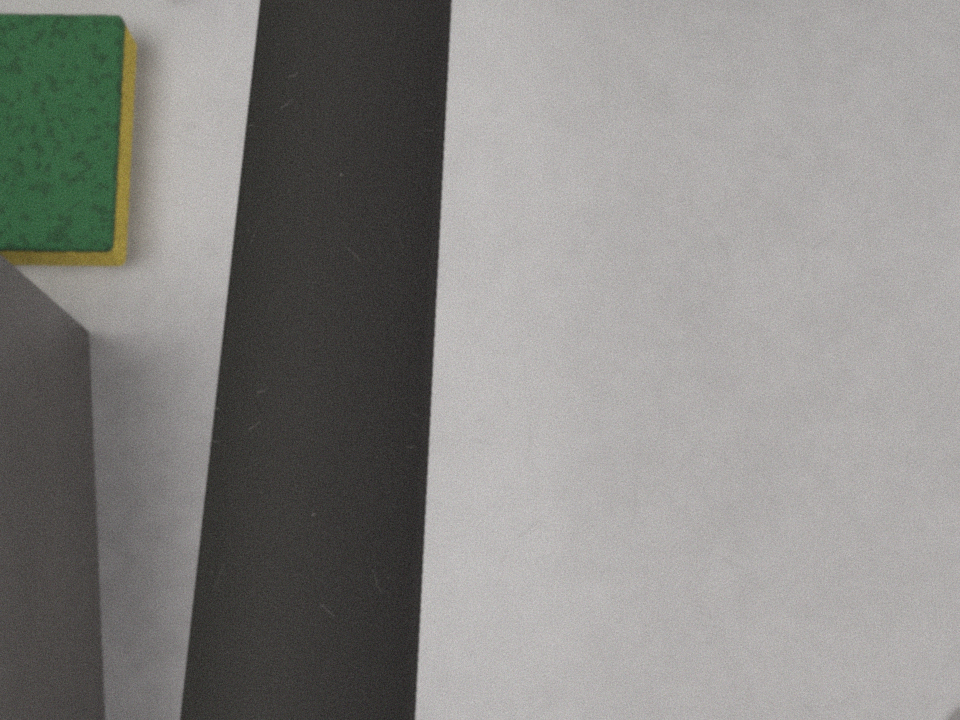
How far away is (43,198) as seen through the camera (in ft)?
2.31

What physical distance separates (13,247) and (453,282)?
191 mm

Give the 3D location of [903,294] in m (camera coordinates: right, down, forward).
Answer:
(0.190, -0.029, 0.730)

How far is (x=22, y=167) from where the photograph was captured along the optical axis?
27.76 inches

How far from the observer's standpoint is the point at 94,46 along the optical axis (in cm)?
71.6

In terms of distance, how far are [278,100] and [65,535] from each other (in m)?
0.35

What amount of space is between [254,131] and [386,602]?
0.11 metres

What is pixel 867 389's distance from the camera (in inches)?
28.44

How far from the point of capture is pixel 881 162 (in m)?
0.74

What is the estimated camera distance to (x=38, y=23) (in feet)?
2.35

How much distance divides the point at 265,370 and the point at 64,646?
0.36m

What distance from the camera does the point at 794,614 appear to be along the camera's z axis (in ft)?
2.31

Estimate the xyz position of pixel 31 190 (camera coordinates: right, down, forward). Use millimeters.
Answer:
(-194, -73, 703)

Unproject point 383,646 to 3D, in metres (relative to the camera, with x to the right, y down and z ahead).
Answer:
(-0.018, 0.053, 0.299)

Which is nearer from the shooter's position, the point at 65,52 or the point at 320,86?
the point at 320,86

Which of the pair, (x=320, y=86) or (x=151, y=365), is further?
(x=151, y=365)

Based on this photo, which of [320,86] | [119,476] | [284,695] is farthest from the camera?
[119,476]

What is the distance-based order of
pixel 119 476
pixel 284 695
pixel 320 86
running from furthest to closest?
pixel 119 476 > pixel 320 86 > pixel 284 695

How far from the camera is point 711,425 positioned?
0.72m

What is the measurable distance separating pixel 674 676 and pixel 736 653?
2.9cm

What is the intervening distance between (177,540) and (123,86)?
202 millimetres

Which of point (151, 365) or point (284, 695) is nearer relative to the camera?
point (284, 695)

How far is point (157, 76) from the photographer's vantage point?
2.451ft
